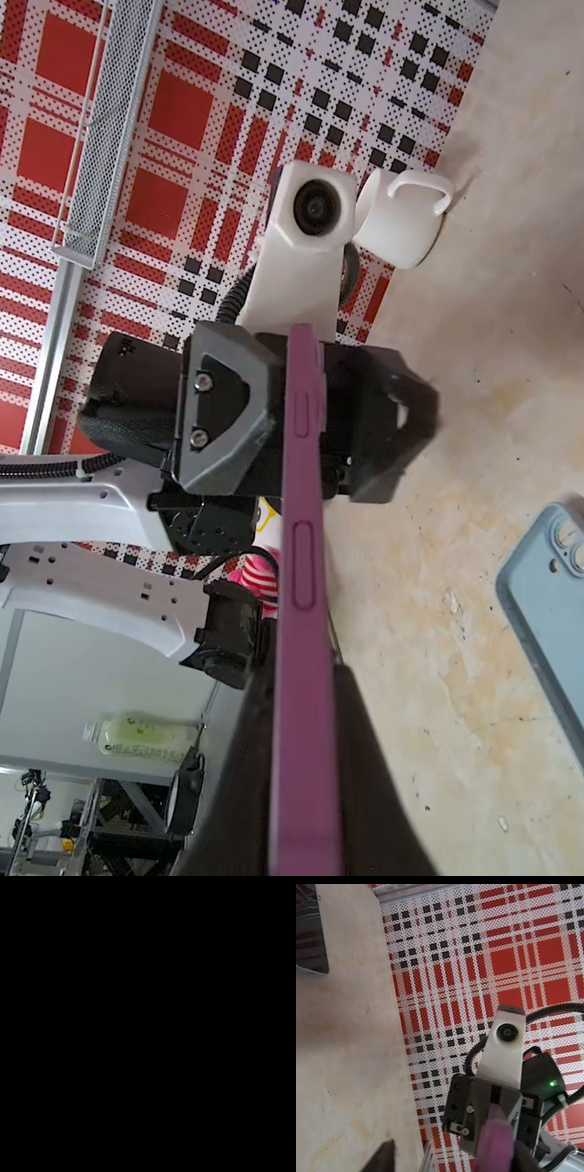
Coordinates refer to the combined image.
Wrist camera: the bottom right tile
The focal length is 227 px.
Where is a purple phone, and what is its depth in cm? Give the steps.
Position in the image: (494, 1161)
Edges: (476, 1165), (511, 1170)
Apparent size = √((511 - 476)² + (1170 - 1165)²) = 35 px
Actual size ≈ 1.1 cm
Distance = focal length · actual size / apparent size = 227 · 1.1 / 35 = 7.1 cm
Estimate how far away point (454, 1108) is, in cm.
25.8
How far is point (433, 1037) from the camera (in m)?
0.71
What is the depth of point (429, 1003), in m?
0.71
